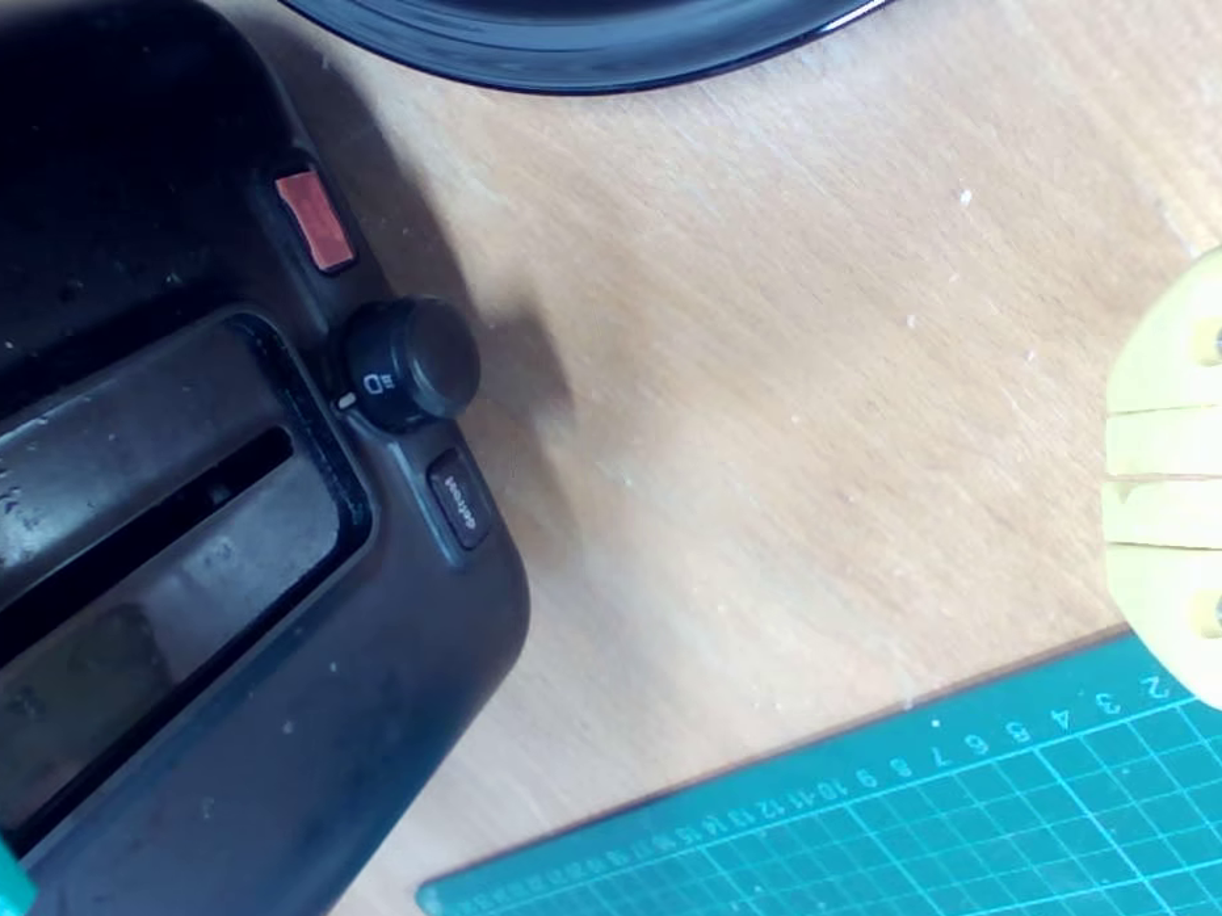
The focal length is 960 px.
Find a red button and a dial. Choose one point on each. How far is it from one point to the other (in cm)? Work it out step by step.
Red button: at (316, 221), depth ≈ 26.1 cm
Dial: at (410, 365), depth ≈ 25.1 cm
Difference in the image plane ≈ 4.8 cm
Depth difference = 26.1 - 25.1 = 1.0 cm
Total distance = sqrt(difference in the image plane^2 + depth difference^2) = sqrt(4.8^2 + 1.0^2) = 4.9 cm
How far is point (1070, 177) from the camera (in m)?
0.235
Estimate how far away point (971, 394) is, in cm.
27.0
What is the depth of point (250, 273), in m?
0.241
